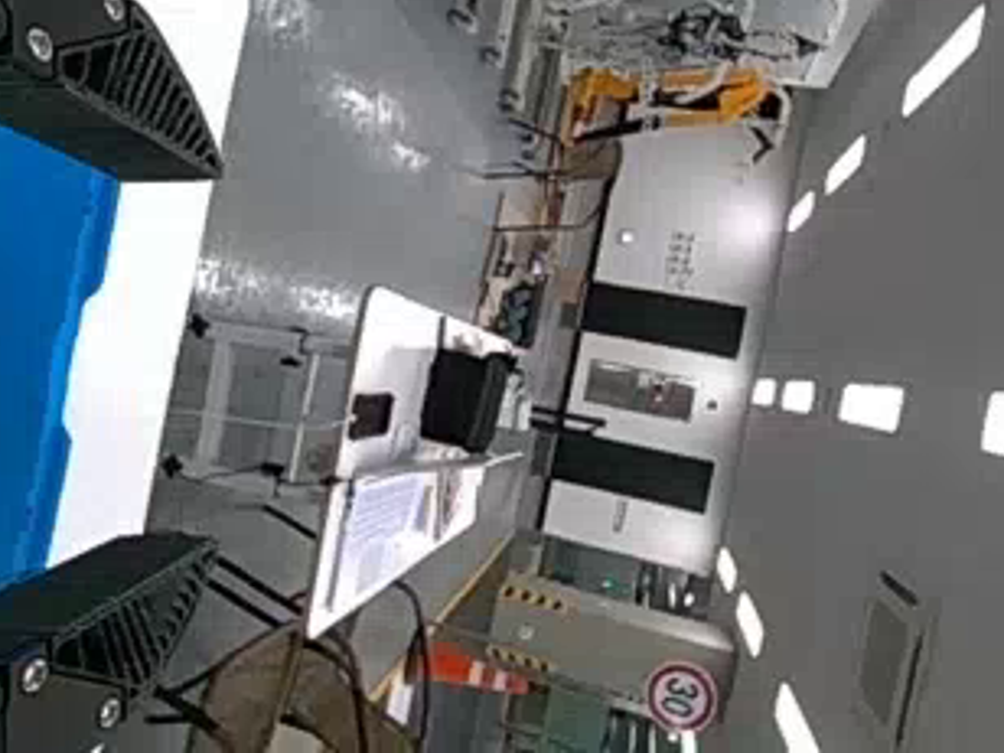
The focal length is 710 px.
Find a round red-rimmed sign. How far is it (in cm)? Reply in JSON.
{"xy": [682, 692], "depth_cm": 454.6}
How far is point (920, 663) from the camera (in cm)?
331.9
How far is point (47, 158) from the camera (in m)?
0.39
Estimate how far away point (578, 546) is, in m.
9.04
